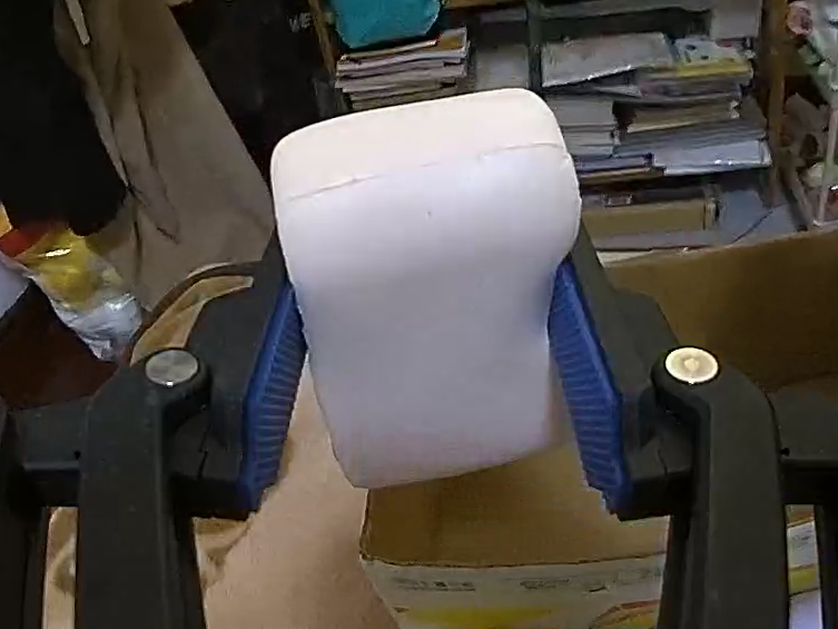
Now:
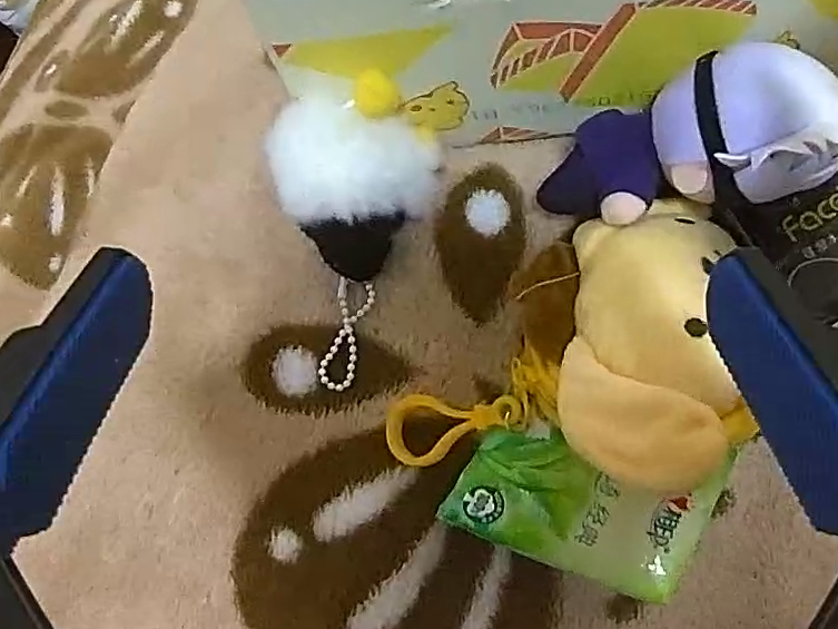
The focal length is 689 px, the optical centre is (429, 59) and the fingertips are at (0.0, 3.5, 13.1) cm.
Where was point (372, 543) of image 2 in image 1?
out of view
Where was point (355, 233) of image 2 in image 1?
out of view
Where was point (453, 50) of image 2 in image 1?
[560, 617]
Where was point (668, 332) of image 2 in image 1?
out of view
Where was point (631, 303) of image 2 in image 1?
out of view
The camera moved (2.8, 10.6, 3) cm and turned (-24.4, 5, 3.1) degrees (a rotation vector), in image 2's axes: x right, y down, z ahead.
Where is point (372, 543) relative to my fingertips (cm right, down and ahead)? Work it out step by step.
Match in image 1: out of view, so can't triangulate
Depth by eye ≈ 17.8 cm
Right of the camera ≈ -1.8 cm
Down from the camera ≈ 15.3 cm
Offset = (right, down, depth) − fingertips = (-1.8, 15.3, 17.8) − (0.0, 3.5, 13.1) = (-1.8, 11.8, 4.7) cm
Would the fingertips close on that exact spot? no
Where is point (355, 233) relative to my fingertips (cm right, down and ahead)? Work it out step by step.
Match in image 1: out of view, so can't triangulate
Depth by eye ≈ 22.0 cm
Right of the camera = (x − centre x) × depth ÷ focal length = (355 − 429) × 22.0 ÷ 689 = -2.4 cm
Down from the camera = (y − centre y) × depth ÷ focal length = (233 − 59) × 22.0 ÷ 689 = 5.6 cm
Offset = (right, down, depth) − fingertips = (-2.4, 5.6, 22.0) − (0.0, 3.5, 13.1) = (-2.4, 2.1, 8.9) cm
Would the fingertips close on that exact spot? no
